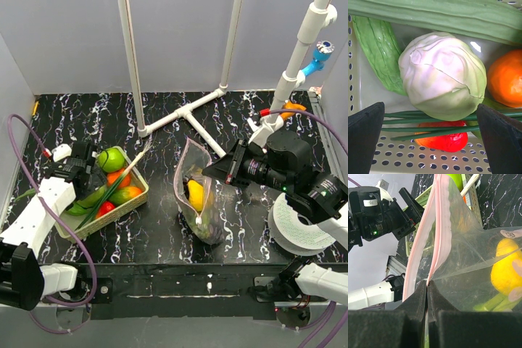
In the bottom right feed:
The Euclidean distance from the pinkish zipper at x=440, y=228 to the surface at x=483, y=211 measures 38 cm.
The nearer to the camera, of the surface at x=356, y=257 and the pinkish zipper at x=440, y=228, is the pinkish zipper at x=440, y=228.
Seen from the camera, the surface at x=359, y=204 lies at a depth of 33 cm.
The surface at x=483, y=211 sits 47 cm from the camera.
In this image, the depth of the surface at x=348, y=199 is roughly 31 cm.
